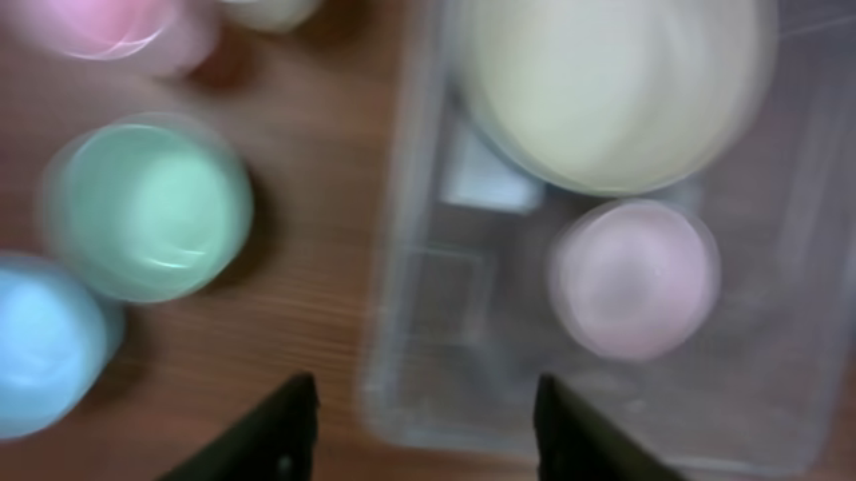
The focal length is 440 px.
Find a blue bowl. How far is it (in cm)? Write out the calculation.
Pixel: (40, 341)
Edge pixels: (62, 266), (62, 417)
Apparent size = 417 − 266 = 151 px
True size ≈ 11.6 cm
Depth = focal length × true size ÷ apparent size = 440 × 11.6 ÷ 151 = 33.8 cm
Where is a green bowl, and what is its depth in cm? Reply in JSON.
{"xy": [147, 207], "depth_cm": 33.2}
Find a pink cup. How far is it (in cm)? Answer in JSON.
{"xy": [100, 20], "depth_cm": 26.5}
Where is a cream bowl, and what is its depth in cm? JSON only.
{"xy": [615, 87], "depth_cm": 32.7}
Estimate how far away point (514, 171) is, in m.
0.350
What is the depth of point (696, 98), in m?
0.309
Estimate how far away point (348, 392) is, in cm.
36.2
